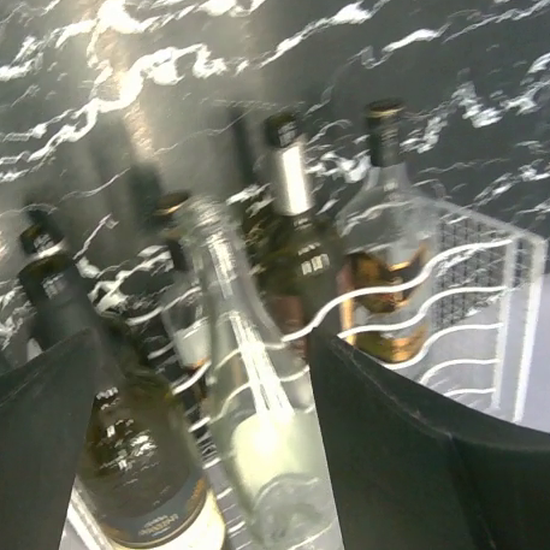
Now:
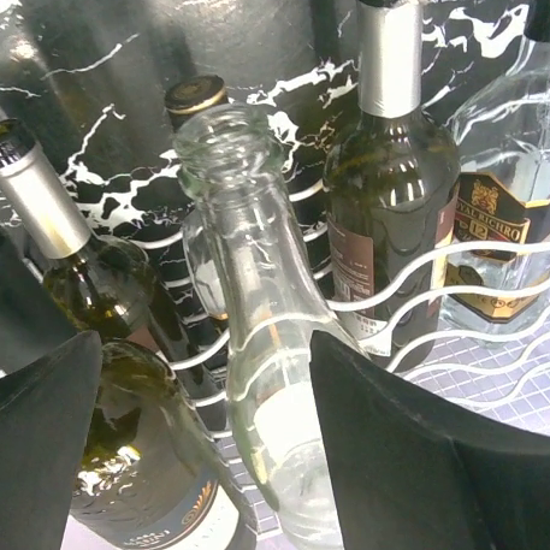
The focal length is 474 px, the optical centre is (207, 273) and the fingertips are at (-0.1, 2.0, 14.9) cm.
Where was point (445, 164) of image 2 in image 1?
[337, 246]
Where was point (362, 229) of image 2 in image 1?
[291, 291]
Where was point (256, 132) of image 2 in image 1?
[226, 209]
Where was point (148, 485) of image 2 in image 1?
[159, 468]
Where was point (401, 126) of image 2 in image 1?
[304, 221]
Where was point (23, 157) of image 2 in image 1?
[55, 244]
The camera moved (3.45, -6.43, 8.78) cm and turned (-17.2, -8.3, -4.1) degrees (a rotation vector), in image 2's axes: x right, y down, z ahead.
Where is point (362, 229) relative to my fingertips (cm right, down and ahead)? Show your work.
Same point in image 1: (291, 291)
Lens distortion: small
Without the rotation = (291, 291) rotated by (17.2, 8.3, 4.1) degrees = (373, 153)
Parallax in y = 153 − 229 = -76 px
Pixels from centre = 153 − 273 = -120 px
Depth = (focal length × move down − pixels from centre × move ahead) / parallax = (474 × (-6.43) − (-120) × 8.78) / (-76) = (-3047.82 − (-1053.6)) / (-76) = -1994.22 / (-76) = 26.2 cm
Right of the camera = (x − centre x) × depth / focal length = (362 − 207) × 26.2 / 474 = 8.6 cm
Down from the camera = (y − centre y) × depth / focal length = (229 − 273) × 26.2 / 474 = -2.4 cm
From the fingertips = (right, down, depth) − fingertips = (8.6, -2.4, 26.2) − (-0.1, 2.0, 14.9) = (8.7, -4.4, 11.3) cm
If I closed now, would that point be between the fingertips? no
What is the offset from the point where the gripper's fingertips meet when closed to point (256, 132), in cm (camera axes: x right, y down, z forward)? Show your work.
Same point in image 1: (226, 209)
Lens distortion: small
Without the rotation = (226, 209) rotated by (17.2, 8.3, 4.1) degrees = (312, 55)
Parallax in y = 55 − 132 = -77 px
Pixels from centre = 55 − 273 = -218 px
Depth = (focal length × move down − pixels from centre × move ahead) / parallax = (474 × (-6.43) − (-218) × 8.78) / (-77) = (-3047.82 − (-1914.04)) / (-77) = -1133.78 / (-77) = 14.7 cm
Right of the camera = (x − centre x) × depth / focal length = (256 − 207) × 14.7 / 474 = 1.5 cm
Down from the camera = (y − centre y) × depth / focal length = (132 − 273) × 14.7 / 474 = -4.4 cm
From the fingertips = (right, down, depth) − fingertips = (1.5, -4.4, 14.7) − (-0.1, 2.0, 14.9) = (1.6, -6.4, -0.2) cm
If I closed now, would that point be between the fingertips? no
